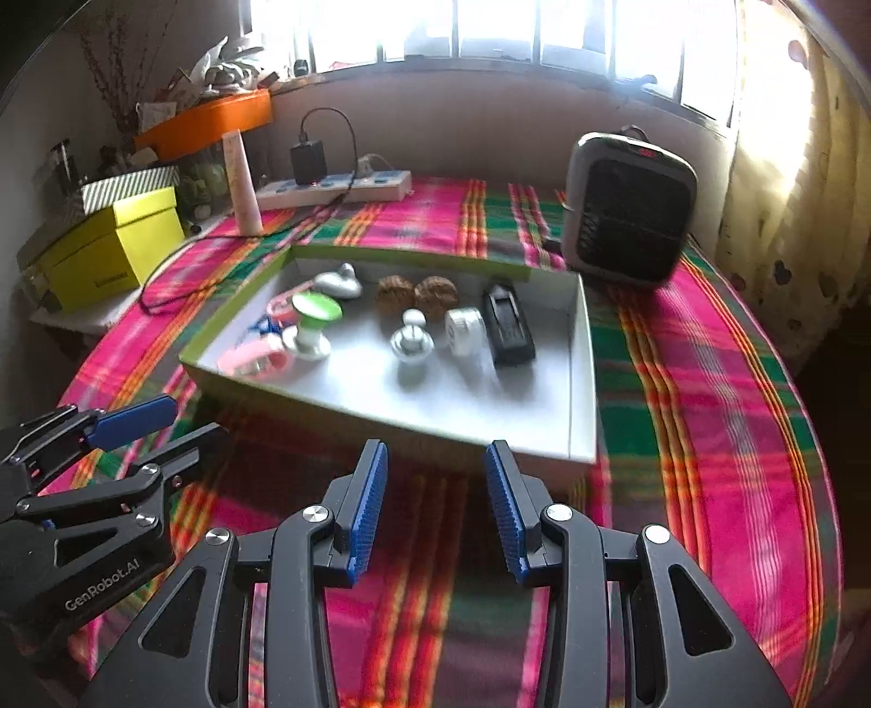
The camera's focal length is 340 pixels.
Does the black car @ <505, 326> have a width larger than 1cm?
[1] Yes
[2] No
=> [1]
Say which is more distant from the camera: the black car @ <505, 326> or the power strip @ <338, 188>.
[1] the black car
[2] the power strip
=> [2]
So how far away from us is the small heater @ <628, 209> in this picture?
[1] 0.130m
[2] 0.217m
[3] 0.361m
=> [2]
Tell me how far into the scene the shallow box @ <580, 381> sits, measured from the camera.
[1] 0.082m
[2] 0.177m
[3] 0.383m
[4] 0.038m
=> [2]
